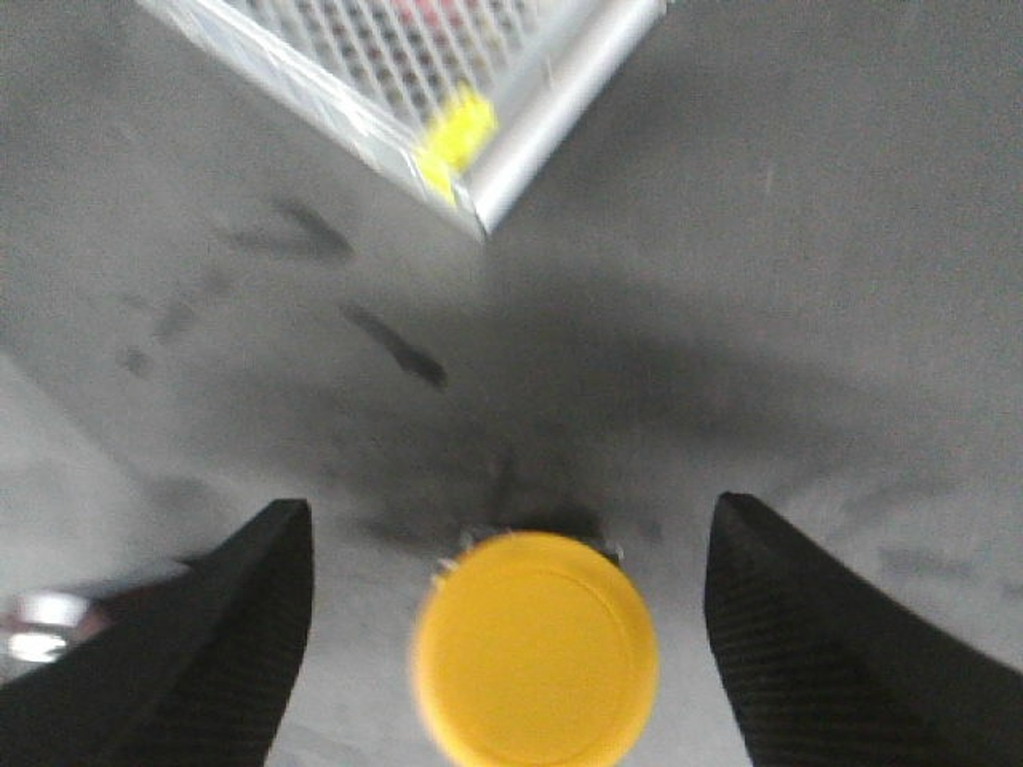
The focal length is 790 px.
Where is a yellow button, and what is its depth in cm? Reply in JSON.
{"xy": [534, 646], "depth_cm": 12.5}
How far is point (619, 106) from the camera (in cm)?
21.9
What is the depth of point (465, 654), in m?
0.125
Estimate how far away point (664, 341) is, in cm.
20.8
